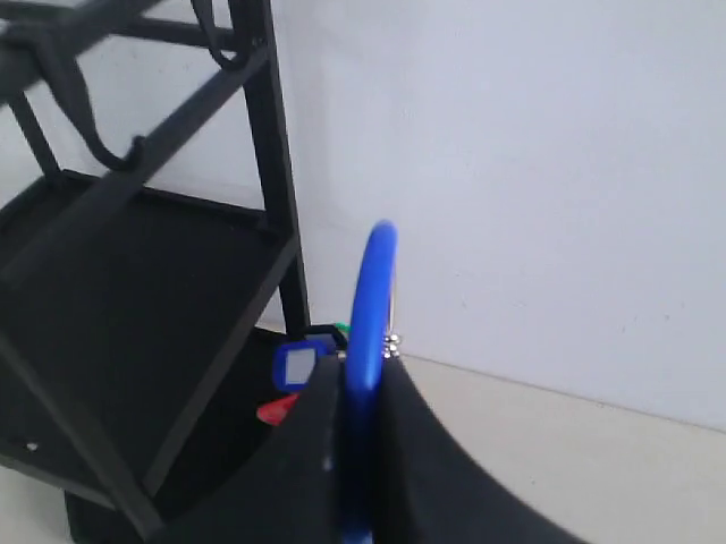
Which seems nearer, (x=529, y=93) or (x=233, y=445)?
(x=529, y=93)

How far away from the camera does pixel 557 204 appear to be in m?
0.387

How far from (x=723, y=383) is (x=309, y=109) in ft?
1.298

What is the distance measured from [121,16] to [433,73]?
19.6cm

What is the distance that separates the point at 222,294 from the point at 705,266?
1.085ft

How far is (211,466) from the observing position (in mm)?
465

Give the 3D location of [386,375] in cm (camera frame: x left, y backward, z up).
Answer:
(-0.5, -10.5, -2.4)

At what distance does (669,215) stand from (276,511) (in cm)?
37.3

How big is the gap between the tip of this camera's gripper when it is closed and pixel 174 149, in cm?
17.8

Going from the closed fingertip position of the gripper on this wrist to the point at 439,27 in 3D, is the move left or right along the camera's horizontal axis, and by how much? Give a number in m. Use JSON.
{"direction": "right", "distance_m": 0.046}

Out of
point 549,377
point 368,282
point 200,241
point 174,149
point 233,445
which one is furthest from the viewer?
point 549,377

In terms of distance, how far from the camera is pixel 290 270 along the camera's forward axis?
45.1 cm

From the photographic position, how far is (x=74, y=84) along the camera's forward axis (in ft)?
0.614

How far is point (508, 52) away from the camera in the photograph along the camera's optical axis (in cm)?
32.5

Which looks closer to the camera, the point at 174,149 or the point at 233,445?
the point at 174,149

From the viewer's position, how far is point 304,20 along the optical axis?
0.350 meters

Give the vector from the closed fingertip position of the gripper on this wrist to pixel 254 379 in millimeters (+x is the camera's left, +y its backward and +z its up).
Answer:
(100, -404, -91)

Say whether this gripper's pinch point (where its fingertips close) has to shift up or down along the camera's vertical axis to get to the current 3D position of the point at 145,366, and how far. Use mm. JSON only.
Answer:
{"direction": "down", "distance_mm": 40}

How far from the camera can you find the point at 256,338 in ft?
1.834

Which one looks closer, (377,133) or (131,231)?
(377,133)

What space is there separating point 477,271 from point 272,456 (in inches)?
15.36

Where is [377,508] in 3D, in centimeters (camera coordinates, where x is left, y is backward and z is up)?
(-0.3, -9.2, -4.2)

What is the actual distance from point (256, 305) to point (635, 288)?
0.277 m

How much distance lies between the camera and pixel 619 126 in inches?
13.21

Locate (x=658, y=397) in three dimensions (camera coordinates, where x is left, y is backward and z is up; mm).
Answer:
(-259, -492, -130)

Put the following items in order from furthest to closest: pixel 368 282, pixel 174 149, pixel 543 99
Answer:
pixel 543 99 → pixel 174 149 → pixel 368 282

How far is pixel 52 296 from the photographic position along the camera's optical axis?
382 mm
